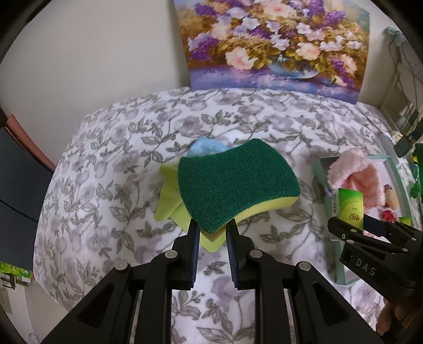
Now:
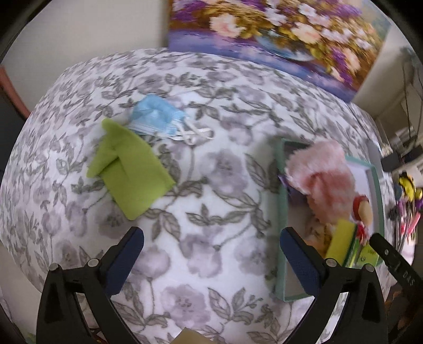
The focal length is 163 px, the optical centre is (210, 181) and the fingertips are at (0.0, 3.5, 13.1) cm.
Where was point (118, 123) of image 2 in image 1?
[177, 168]
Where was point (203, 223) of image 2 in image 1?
[275, 241]
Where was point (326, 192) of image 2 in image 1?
[360, 189]
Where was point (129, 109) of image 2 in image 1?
[181, 152]
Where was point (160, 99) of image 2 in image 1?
[212, 141]
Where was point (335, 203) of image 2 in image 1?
[368, 197]
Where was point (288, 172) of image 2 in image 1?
[331, 183]
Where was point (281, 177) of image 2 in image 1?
[326, 189]
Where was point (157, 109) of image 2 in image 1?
[212, 150]
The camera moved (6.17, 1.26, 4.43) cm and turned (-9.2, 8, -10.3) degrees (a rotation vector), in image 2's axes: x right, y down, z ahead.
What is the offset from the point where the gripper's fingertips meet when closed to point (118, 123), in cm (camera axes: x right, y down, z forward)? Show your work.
In image 1: (177, 168)
Lens distortion: too large to triangulate
Depth by eye ≈ 23.5 cm
Right of the camera ≈ -16.0 cm
Down from the camera ≈ -10.1 cm
From the fingertips = (right, down, depth) − fingertips = (-16.0, -10.1, 23.5) − (0.0, 3.5, 13.1) = (-16.0, -13.6, 10.4) cm
Between the fingers? no
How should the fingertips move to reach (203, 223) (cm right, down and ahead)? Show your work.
In image 1: (275, 241)
Lens distortion: too large to triangulate
Depth by eye ≈ 20.5 cm
Right of the camera = (x − centre x) × depth ÷ focal length = (203 − 210) × 20.5 ÷ 163 = -0.9 cm
Down from the camera = (y − centre y) × depth ÷ focal length = (223 − 181) × 20.5 ÷ 163 = 5.3 cm
From the fingertips = (right, down, depth) − fingertips = (-0.9, 5.3, 20.5) − (0.0, 3.5, 13.1) = (-0.9, 1.8, 7.4) cm
Between the fingers? no
